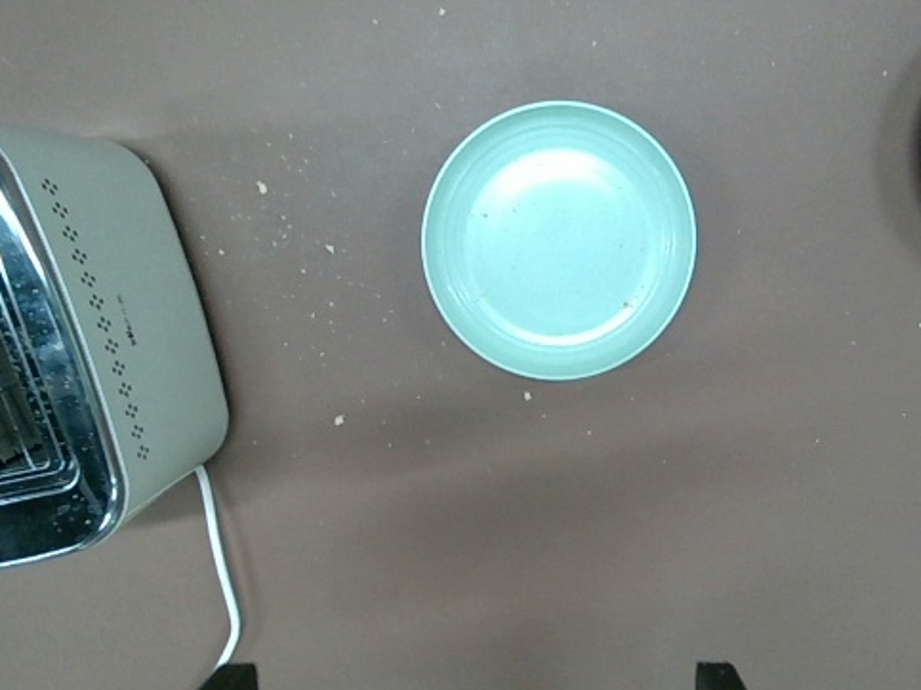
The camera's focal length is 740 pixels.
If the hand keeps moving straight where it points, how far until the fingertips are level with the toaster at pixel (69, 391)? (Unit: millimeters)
~240 millimeters
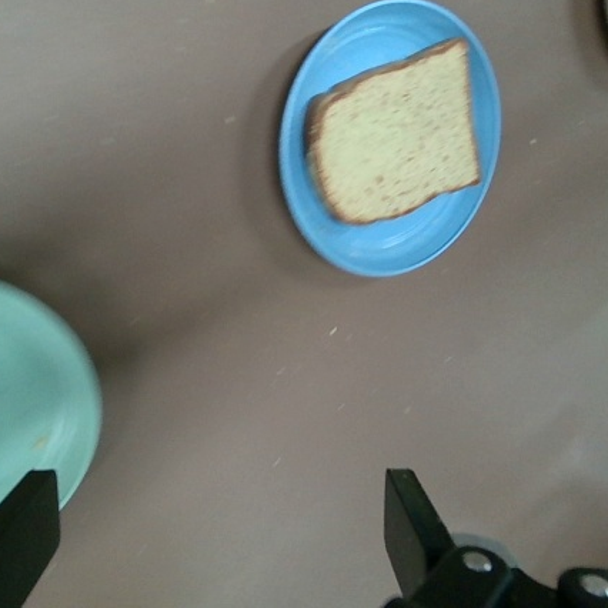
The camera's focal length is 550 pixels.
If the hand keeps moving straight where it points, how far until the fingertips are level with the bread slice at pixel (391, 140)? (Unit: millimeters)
~260 millimeters
